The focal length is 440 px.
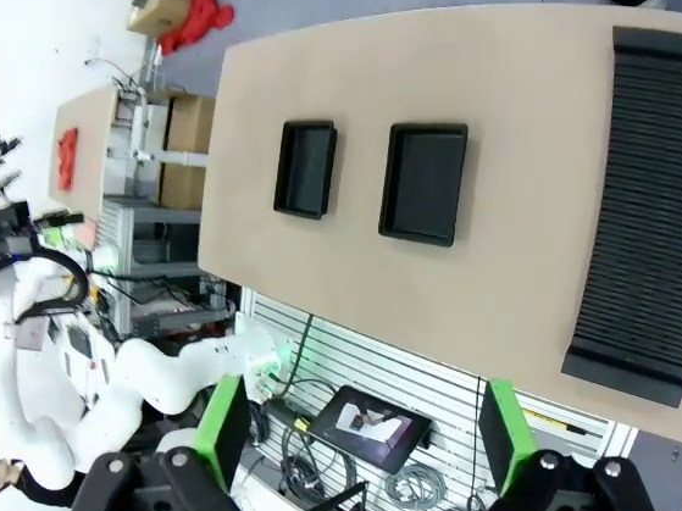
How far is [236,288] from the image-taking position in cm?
241.9

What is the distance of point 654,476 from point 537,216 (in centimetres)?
126.9

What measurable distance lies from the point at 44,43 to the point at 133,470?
12.061 ft

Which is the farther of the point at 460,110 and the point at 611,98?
the point at 460,110

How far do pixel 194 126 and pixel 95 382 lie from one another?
4.882 ft

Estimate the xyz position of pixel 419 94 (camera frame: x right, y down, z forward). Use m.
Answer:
(0.131, -0.276, 0.703)

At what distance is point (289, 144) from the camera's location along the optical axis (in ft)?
2.891

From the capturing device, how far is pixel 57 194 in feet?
7.318

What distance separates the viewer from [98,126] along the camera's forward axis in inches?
67.99

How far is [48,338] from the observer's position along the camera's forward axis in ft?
8.681

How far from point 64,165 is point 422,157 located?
7.237 ft

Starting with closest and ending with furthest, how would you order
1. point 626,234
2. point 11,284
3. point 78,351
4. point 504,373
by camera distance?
point 626,234
point 504,373
point 11,284
point 78,351

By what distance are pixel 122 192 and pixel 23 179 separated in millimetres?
829

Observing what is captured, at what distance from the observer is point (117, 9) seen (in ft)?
9.355

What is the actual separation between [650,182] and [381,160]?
0.450m

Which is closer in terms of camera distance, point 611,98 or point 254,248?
point 611,98

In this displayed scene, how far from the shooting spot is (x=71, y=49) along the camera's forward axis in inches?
105.56

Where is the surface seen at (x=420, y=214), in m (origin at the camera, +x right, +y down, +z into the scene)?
(0.131, -0.069, 0.712)

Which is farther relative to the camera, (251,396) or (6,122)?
(6,122)

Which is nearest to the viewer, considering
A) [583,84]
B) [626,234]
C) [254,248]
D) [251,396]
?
[626,234]

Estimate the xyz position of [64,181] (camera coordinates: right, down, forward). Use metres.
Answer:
(-1.548, -0.421, 2.076)

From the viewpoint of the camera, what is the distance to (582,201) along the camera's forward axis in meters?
0.541

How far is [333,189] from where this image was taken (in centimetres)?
83.1
